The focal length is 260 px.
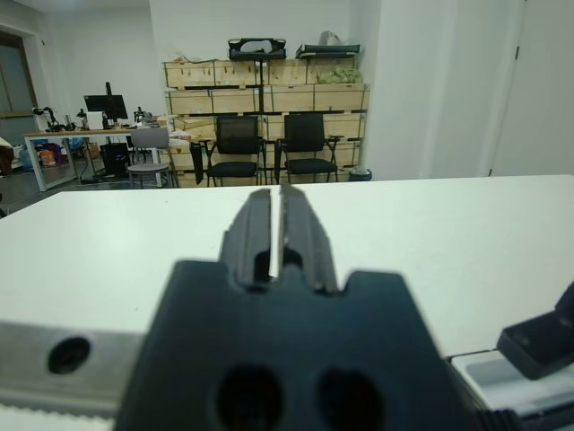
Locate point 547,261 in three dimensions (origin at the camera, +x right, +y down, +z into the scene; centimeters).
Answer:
(35.1, 5.7, 32.8)

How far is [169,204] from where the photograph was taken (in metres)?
0.591

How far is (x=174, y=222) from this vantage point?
49.7 centimetres

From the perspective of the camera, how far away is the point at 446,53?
2204 millimetres

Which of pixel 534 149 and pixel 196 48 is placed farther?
pixel 196 48

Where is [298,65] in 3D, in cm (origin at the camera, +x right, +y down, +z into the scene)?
(26.9, -152.7, 267.7)

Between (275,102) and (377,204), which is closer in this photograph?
(377,204)

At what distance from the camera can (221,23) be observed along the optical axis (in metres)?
2.789

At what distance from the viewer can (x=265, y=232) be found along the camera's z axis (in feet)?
0.291

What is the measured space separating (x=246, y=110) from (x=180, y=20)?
1.190 meters

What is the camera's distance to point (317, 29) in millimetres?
2812

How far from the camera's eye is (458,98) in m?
2.283

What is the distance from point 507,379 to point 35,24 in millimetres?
6294

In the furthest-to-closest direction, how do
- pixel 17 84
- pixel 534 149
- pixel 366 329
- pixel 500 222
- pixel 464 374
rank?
1. pixel 17 84
2. pixel 534 149
3. pixel 500 222
4. pixel 464 374
5. pixel 366 329

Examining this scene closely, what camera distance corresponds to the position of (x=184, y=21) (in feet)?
9.208

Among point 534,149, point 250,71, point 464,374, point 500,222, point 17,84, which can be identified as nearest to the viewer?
point 464,374

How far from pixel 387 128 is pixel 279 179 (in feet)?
3.766

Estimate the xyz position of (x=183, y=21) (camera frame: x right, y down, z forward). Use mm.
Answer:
(-941, -2081, 2809)

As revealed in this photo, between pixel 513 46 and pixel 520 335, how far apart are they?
2.950 metres

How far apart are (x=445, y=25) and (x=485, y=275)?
2.722 meters

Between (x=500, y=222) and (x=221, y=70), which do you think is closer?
(x=500, y=222)

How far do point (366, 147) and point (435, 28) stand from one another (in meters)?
1.080

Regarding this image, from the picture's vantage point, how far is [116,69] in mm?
4186
